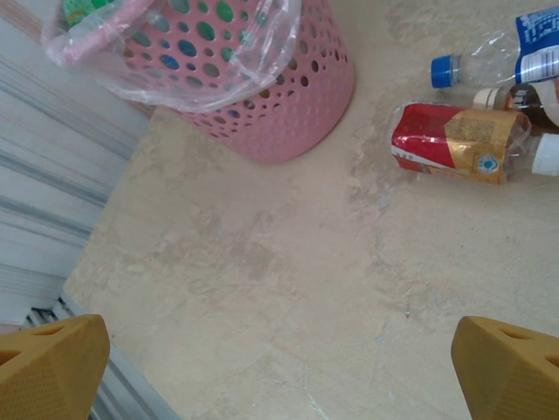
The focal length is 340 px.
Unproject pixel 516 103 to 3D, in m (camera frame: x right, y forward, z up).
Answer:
(0.195, 0.278, 0.085)

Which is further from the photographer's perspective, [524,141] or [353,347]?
[353,347]

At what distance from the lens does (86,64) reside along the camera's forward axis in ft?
0.870

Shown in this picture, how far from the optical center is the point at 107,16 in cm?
23.1

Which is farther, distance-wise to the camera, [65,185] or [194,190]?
[65,185]

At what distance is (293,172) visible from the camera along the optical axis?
43.3 cm

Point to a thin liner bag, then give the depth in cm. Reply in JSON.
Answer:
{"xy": [218, 61], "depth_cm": 28.3}

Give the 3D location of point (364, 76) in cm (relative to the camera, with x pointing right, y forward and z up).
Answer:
(10.9, 42.8, 16.4)

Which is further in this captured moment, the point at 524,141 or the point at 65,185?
the point at 65,185

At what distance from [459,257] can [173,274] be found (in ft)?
1.196

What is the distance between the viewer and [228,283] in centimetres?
42.5

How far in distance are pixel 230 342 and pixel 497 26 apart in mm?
444

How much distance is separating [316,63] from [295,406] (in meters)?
0.337

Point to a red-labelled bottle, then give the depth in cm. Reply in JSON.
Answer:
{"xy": [454, 140], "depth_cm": 27.6}

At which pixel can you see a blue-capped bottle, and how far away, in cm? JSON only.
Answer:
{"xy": [515, 52], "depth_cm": 29.9}

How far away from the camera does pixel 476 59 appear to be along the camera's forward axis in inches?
12.76

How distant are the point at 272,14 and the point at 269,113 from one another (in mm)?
101

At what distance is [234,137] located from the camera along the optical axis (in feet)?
1.287

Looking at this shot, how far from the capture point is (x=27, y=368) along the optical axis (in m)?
0.067

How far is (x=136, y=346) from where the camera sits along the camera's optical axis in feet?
1.554
